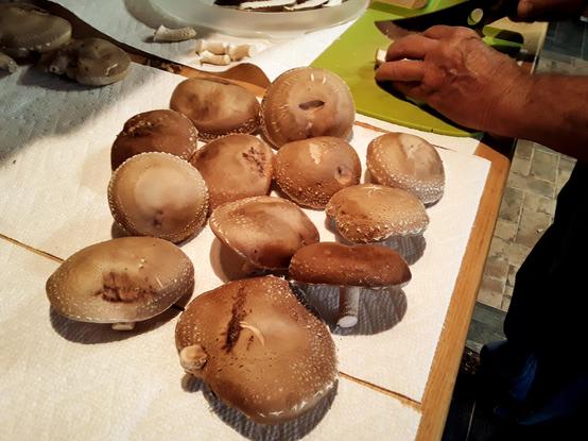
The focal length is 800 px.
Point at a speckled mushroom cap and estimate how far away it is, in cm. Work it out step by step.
Location: (258, 349)
Opposite edges: (188, 306), (326, 391)
Size in the image = sqrt((326 - 188)^2 + (391 - 306)^2) = 162 px
Real size: about 10.6 cm
Distance from the camera = focal length * real size / size in the image = 800 * 10.6 / 162 = 52.3 cm
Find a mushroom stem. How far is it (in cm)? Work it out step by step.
Location: (348, 306)
Opposite edges: (346, 326), (350, 286)
Size in the image = sqrt((350 - 346)^2 + (326 - 286)^2) = 40 px
Real size: about 2.9 cm
Distance from the camera = focal length * real size / size in the image = 800 * 2.9 / 40 = 58.0 cm
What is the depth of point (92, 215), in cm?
63.2
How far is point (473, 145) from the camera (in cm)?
71.4
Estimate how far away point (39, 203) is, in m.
0.637
